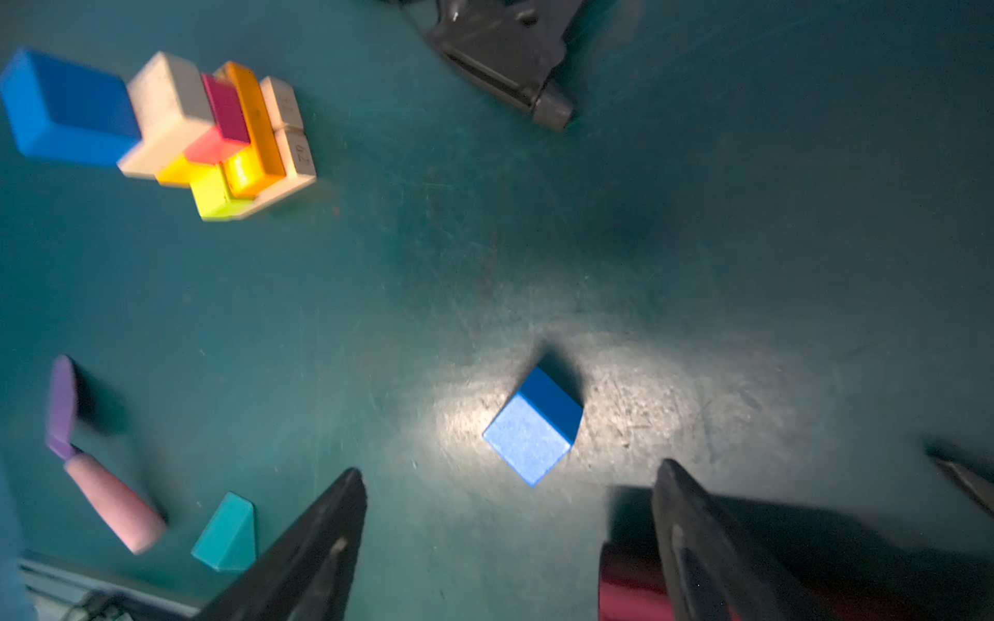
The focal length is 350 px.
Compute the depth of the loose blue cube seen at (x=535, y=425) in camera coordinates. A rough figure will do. 14 cm
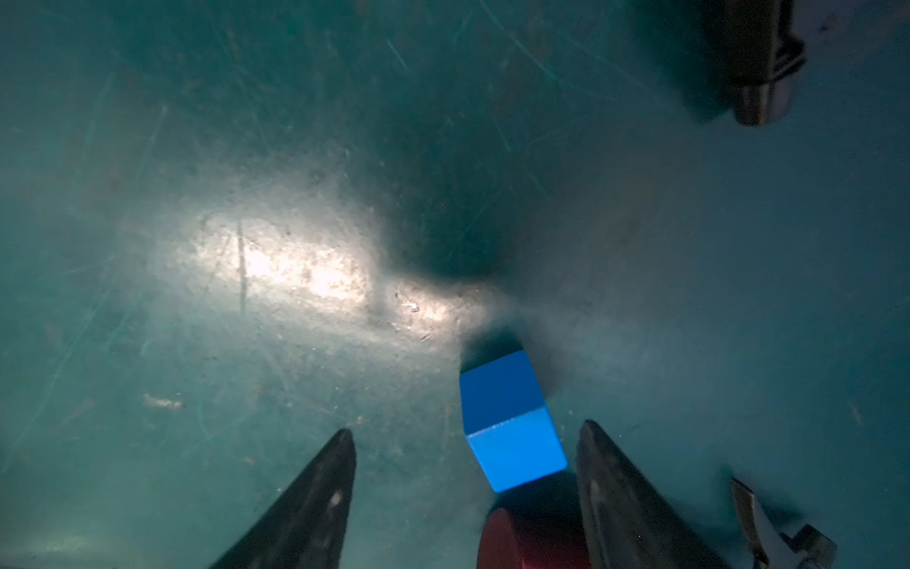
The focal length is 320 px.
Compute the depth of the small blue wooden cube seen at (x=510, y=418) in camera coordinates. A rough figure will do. 11 cm
